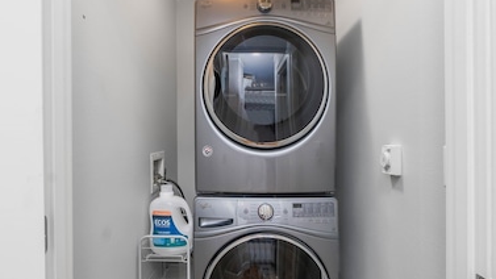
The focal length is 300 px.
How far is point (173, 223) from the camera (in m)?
1.463
